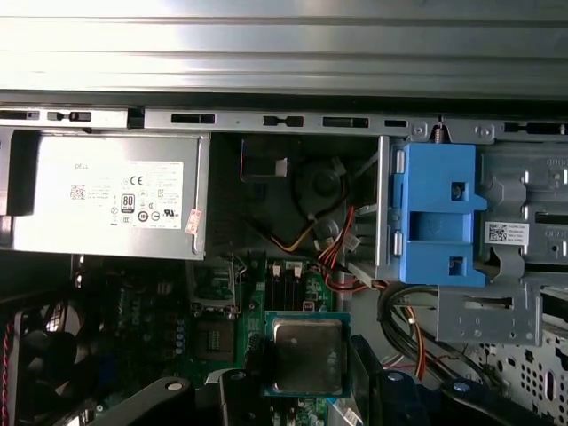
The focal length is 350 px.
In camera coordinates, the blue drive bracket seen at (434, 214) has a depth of 20.6 centimetres.
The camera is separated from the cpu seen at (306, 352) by 15.0 centimetres.
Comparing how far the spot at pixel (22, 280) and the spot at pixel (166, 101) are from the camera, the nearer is the spot at pixel (166, 101).
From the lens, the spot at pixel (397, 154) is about 21.0 centimetres away.
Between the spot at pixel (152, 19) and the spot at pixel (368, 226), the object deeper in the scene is the spot at pixel (368, 226).
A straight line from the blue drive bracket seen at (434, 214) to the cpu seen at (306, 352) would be 11.4 centimetres long.
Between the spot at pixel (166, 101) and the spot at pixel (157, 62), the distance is 2.2 centimetres.
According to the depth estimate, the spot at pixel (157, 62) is 20.6 centimetres from the camera.
